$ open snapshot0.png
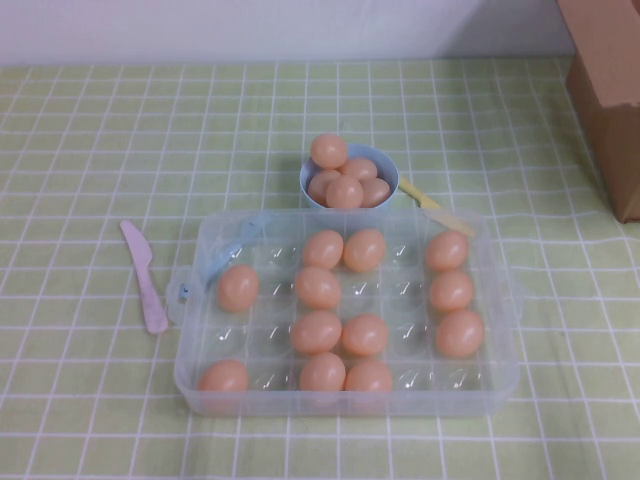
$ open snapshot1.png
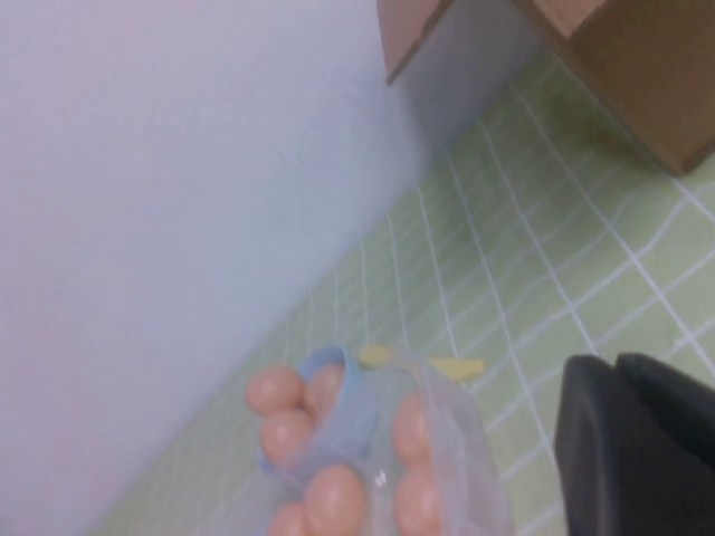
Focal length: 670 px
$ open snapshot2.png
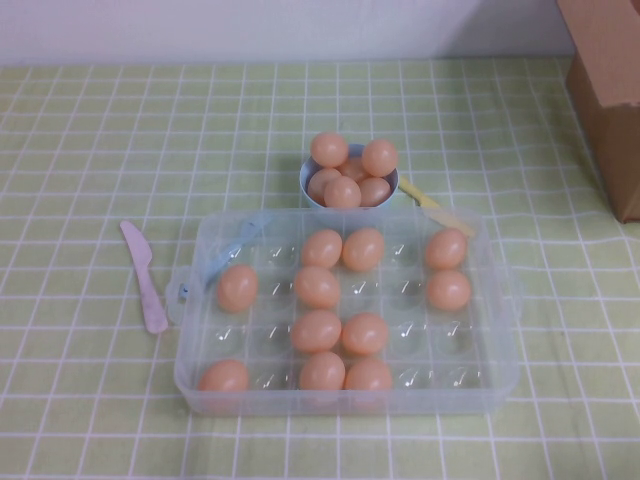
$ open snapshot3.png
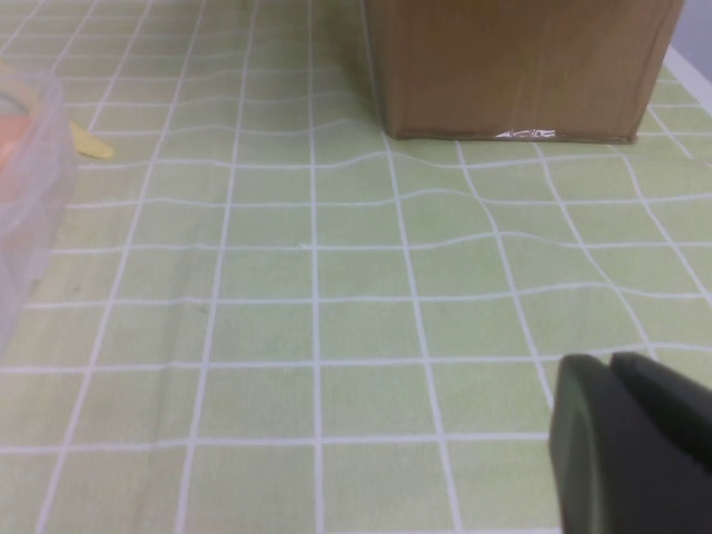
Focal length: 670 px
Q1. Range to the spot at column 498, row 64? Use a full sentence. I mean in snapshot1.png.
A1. The spot at column 498, row 64 has a depth from the camera of 699 mm.

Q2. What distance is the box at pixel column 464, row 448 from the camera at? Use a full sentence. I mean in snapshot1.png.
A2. The distance between the camera and the box at pixel column 464, row 448 comes out to 373 mm.

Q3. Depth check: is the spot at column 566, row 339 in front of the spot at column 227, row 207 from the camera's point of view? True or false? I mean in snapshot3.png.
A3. True

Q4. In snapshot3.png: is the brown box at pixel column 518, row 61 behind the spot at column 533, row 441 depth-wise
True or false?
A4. True

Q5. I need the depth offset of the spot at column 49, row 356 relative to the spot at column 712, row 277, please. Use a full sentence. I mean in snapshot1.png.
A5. Along the optical axis, the spot at column 49, row 356 lies beyond the spot at column 712, row 277 by 535 mm.

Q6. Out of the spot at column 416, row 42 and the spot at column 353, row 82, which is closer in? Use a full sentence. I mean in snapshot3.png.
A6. Comparing the spot at column 416, row 42 and the spot at column 353, row 82, the smaller distance from the camera belongs to the spot at column 416, row 42.

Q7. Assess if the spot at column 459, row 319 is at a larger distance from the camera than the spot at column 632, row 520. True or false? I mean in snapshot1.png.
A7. True

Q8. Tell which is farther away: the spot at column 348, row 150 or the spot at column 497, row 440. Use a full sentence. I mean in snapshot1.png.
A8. Ranking the spot at column 348, row 150 and the spot at column 497, row 440 by depth, the farther comes out as the spot at column 348, row 150.

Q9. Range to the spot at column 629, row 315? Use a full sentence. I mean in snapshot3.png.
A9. In camera coordinates, the spot at column 629, row 315 has a depth of 310 mm.

